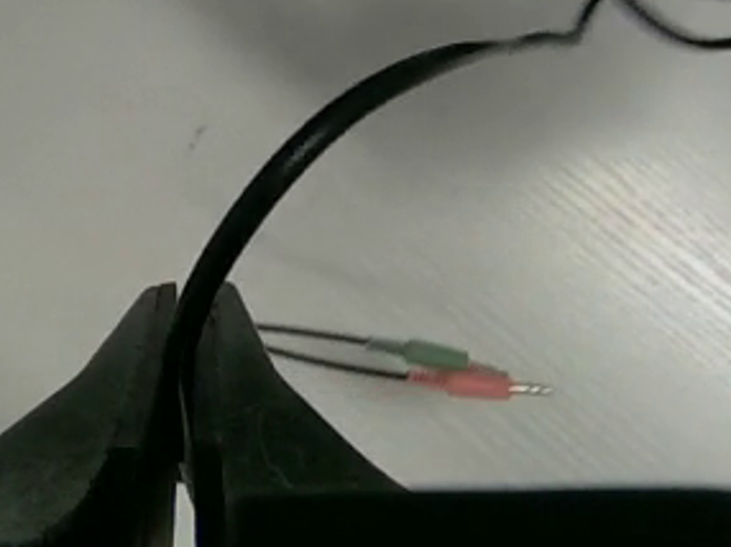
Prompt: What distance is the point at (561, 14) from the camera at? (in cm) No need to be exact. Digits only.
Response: 40

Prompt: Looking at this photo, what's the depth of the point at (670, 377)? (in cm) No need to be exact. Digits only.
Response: 40

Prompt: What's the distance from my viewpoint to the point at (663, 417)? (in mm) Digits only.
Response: 400

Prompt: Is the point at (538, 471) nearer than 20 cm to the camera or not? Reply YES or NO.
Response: NO

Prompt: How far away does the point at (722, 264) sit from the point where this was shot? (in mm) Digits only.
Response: 403

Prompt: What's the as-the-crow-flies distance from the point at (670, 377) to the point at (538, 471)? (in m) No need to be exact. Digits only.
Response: 0.06

